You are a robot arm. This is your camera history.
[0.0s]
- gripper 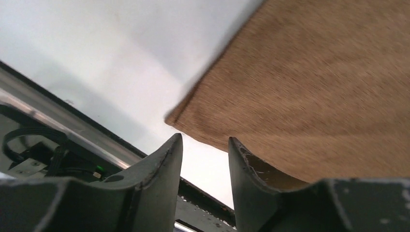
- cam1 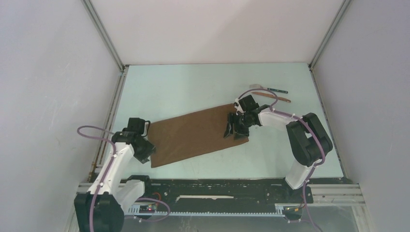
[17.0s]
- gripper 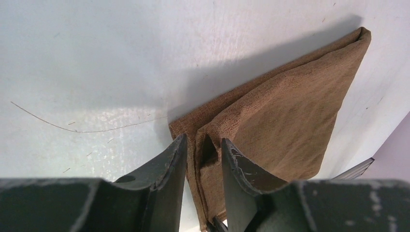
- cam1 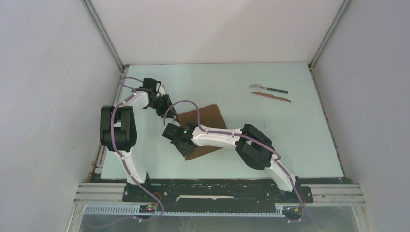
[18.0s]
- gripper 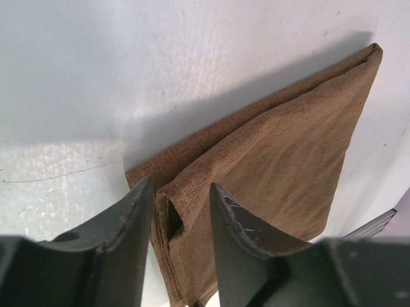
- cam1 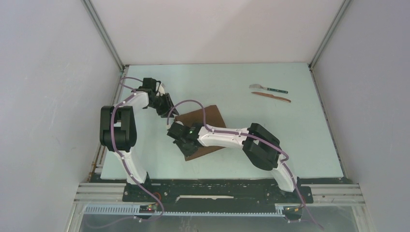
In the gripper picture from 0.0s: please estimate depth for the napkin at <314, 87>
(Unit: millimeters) 190 mm
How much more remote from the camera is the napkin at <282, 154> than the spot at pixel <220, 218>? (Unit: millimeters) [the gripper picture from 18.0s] 143 mm
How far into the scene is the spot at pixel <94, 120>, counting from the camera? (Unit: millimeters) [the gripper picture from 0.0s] 187 mm
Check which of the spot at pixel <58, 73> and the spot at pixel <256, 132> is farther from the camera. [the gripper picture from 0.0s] the spot at pixel <256, 132>
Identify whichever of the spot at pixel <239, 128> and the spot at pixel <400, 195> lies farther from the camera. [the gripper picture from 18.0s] the spot at pixel <400, 195>
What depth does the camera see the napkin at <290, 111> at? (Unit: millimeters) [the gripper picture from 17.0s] 244 mm
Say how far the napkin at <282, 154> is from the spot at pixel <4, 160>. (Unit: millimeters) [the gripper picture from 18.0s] 207 mm
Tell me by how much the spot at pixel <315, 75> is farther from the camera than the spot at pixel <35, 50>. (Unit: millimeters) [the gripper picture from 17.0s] 110 mm
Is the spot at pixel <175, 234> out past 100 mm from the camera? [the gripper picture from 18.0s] yes
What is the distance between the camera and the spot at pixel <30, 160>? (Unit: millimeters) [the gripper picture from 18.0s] 128 mm
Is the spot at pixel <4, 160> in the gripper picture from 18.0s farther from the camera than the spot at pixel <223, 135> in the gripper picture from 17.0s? no
